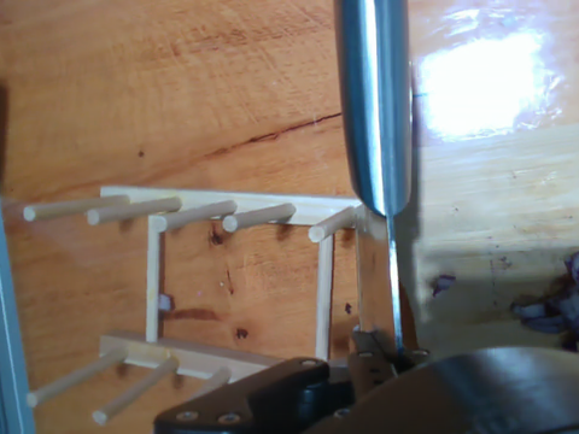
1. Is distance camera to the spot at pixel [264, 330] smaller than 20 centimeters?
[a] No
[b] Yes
a
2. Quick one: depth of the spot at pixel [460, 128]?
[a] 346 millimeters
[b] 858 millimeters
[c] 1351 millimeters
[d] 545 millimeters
a
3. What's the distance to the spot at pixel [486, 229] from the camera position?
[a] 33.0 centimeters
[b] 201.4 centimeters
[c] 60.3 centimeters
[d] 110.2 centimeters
a
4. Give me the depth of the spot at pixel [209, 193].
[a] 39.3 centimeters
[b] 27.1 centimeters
a
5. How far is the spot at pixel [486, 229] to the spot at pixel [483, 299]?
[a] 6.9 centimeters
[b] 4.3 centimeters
b
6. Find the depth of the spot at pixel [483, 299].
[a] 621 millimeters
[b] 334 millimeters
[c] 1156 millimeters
b
